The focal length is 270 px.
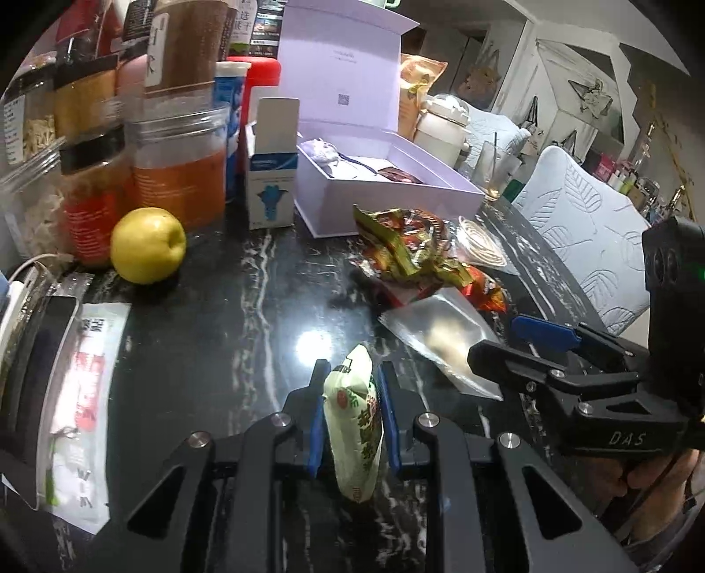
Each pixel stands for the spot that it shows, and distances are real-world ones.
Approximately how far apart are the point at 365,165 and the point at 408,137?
13.5 cm

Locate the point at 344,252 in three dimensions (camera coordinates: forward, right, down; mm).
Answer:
(235, -6, -40)

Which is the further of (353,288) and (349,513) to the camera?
(353,288)

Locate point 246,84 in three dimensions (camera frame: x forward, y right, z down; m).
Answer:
(0.202, -0.109, -0.225)

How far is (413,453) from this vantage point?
0.069 meters

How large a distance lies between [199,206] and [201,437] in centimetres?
17.4

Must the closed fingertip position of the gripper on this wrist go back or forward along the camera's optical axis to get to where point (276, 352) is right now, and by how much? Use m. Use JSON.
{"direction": "forward", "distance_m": 0.024}

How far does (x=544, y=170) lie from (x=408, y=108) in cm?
36.6

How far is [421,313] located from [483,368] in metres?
0.057

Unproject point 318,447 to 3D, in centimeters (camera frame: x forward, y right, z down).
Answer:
(7.4, -1.0, 4.6)

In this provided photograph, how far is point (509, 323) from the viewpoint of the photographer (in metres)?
0.228

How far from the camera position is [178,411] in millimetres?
113

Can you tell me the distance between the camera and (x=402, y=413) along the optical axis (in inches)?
3.36

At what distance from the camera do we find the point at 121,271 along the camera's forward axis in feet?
0.428

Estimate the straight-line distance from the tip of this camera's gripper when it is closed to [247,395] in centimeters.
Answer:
5.8

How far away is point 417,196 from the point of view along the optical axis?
0.825ft

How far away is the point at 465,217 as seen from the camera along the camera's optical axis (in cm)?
31.1

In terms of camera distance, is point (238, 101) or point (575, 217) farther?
point (575, 217)

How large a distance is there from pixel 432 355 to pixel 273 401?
0.313ft

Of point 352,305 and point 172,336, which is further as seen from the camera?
point 352,305

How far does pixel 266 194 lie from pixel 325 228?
0.199 feet

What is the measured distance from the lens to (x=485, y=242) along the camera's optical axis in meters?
0.291

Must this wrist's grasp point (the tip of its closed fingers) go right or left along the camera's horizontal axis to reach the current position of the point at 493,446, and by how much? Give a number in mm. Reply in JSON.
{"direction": "right", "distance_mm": 45}

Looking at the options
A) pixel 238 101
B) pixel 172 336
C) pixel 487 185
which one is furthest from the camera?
pixel 487 185

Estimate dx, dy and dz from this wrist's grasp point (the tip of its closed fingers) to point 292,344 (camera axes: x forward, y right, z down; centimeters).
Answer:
(3.2, -3.6, -0.7)

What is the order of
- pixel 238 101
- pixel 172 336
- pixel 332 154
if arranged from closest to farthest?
pixel 172 336, pixel 238 101, pixel 332 154

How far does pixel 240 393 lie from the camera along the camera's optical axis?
0.432 feet
